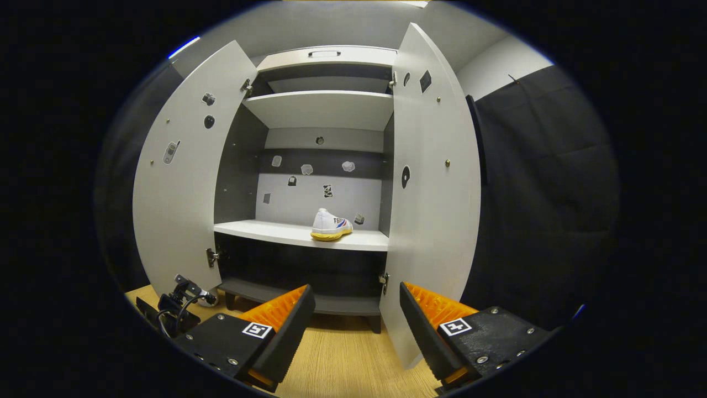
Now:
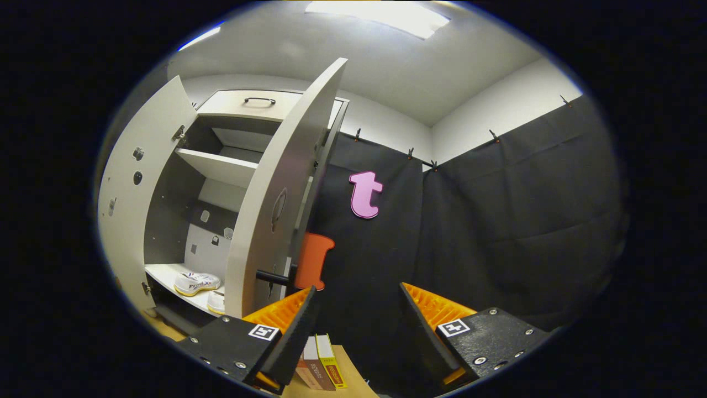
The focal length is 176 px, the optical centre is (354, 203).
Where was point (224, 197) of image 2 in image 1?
[295, 139]
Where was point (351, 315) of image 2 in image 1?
hidden
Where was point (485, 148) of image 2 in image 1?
[509, 88]
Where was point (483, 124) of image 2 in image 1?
[502, 70]
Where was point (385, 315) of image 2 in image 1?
hidden
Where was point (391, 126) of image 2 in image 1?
hidden
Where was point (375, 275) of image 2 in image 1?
hidden
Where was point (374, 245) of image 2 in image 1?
hidden
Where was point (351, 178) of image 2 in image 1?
hidden
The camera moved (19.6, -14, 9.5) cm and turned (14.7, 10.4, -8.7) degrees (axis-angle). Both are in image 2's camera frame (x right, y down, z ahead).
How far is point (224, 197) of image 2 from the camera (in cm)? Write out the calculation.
In image 1: (295, 139)
Lens distortion: too large to triangulate
Depth: about 55.5 cm
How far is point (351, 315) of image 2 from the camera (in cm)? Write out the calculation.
In image 1: hidden, so can't triangulate
Depth: about 67.7 cm
